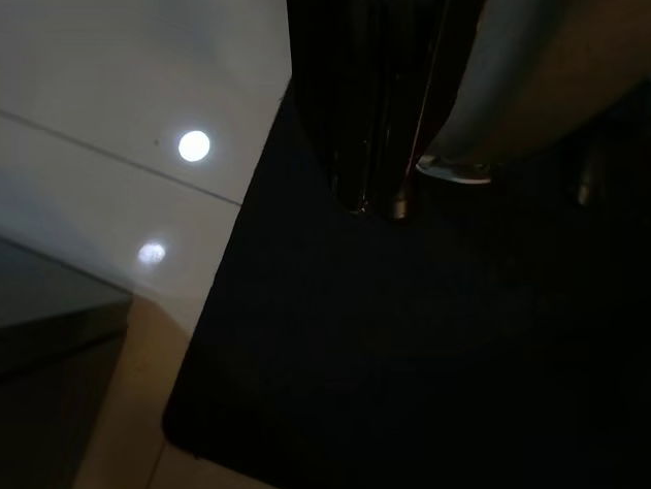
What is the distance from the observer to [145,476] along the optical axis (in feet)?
2.175

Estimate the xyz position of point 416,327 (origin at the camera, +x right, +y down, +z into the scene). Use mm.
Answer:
(139, 127, 628)

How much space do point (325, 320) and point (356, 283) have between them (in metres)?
0.075

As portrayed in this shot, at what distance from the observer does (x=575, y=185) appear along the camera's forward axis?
60.5 cm

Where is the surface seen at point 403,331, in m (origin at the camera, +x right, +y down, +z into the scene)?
(0.120, 0.134, 0.629)

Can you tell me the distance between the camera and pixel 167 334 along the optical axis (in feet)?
2.148

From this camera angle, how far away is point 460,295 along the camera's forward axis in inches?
24.60

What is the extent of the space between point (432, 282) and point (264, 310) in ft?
0.863

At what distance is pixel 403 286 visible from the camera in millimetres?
630

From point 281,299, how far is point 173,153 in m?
0.293

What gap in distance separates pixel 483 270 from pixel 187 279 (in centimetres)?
46.2

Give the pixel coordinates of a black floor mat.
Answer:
[428, 368]

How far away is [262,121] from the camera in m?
0.652

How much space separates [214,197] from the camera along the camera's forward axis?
65.7 centimetres

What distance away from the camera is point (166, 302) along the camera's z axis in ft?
2.151
